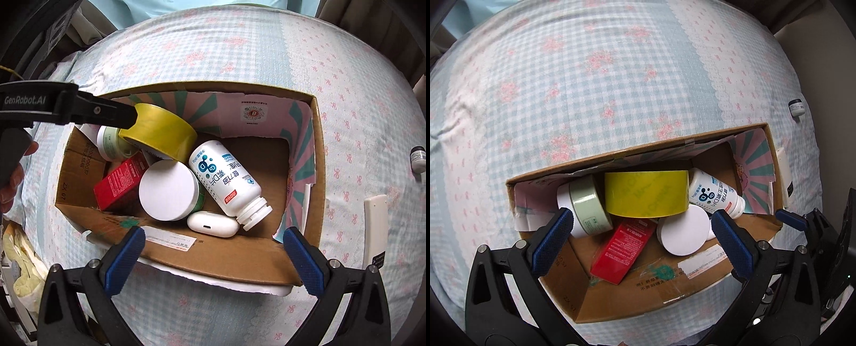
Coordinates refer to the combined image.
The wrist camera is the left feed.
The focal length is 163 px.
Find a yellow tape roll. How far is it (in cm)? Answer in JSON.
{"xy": [159, 131], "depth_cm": 15.7}
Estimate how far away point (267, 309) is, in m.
0.17
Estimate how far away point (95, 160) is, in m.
0.22
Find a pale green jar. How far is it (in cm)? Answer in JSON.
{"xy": [110, 145], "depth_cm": 19.0}
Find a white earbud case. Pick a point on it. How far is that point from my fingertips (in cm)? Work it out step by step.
Where the fingertips would meet: pixel (214, 226), depth ≈ 12.9 cm
White earbud case: pixel (213, 223), depth ≈ 16.9 cm
Forward = object depth − fingertip depth = 16.9 − 12.9 = 4.0 cm
Right of the fingertips ≈ 0.0 cm
Down from the fingertips ≈ 0.9 cm
Distance = √(forward² + right² + down²) = √(4.0² + 0.0² + 0.9²) = 4.1 cm
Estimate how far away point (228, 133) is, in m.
0.21
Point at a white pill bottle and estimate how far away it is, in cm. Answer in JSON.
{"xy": [226, 183], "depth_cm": 16.5}
